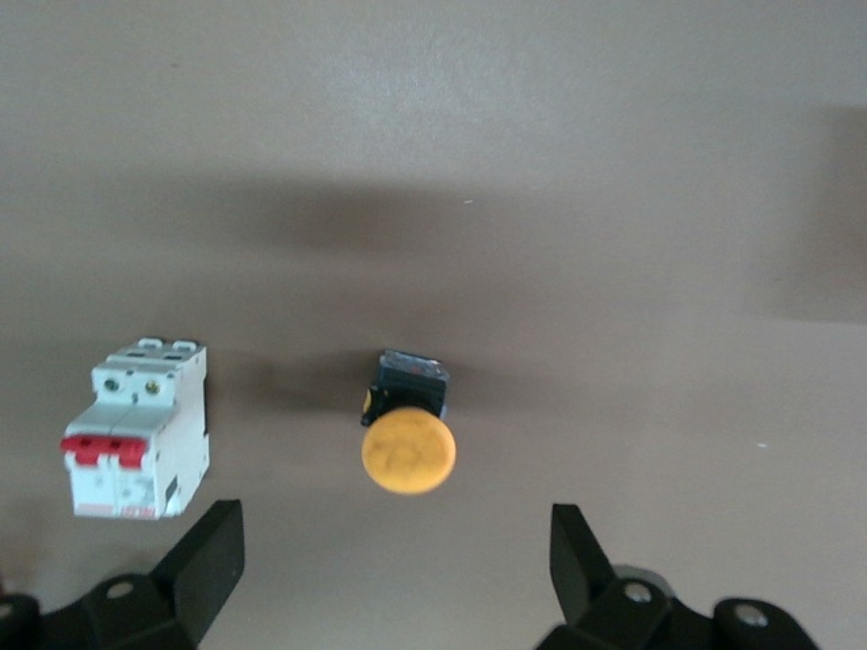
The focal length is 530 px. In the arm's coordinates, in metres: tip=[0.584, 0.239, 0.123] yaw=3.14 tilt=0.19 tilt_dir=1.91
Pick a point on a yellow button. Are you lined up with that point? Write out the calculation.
Yellow button: at (408, 450)
Spot straight below the gripper: (400, 436)
Error right in the image ≈ 0.003 m
Error up in the image ≈ -0.006 m
Image right, in the arm's axes = (cos(yaw), sin(yaw)) = (cos(3.14), sin(3.14)) = (-1.000, 0.002)
Image up, in the arm's axes = (-sin(yaw), cos(yaw)) = (-0.002, -1.000)
Move = error right · image right + error up · image up = 0.003 · (-1.000, 0.002) + (-0.006) · (-0.002, -1.000) = (-0.003, 0.006) m
Target = tip + move = (0.584, 0.239) + (-0.003, 0.006) = (0.581, 0.245) m
Distance to move = √((-0.003)² + 0.006²) = 0.007 m
Lined up (within 0.02 m)? 0.007 < 0.02, so yes
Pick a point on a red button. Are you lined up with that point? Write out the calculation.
Red button: at (86, 446)
Spot straight below the gripper: (400, 436)
Error right in the image ≈ -0.128 m
Error up in the image ≈ -0.001 m
Image right, in the arm's axes = (cos(yaw), sin(yaw)) = (cos(3.14), sin(3.14)) = (-1.000, 0.002)
Image up, in the arm's axes = (-sin(yaw), cos(yaw)) = (-0.002, -1.000)
Move = error right · image right + error up · image up = -0.128 · (-1.000, 0.002) + (-0.001) · (-0.002, -1.000) = (0.128, 0.001) m
Target = tip + move = (0.584, 0.239) + (0.128, 0.001) = (0.712, 0.240) m
Distance to move = √(0.128² + 0.001²) = 0.128 m
Lined up (within 0.02 m)? 0.128 ≥ 0.02, so no
